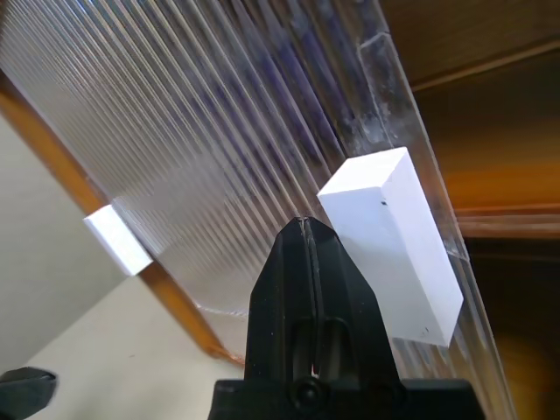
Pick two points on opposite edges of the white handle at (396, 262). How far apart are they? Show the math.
Physical size ≈ 6.1 cm
Edges: (356, 157), (427, 342)
Apparent size = sqrt((427 - 356)^2 + (342 - 157)^2) = 198 px
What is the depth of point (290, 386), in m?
0.060
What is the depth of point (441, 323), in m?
0.098
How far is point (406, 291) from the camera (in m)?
0.096
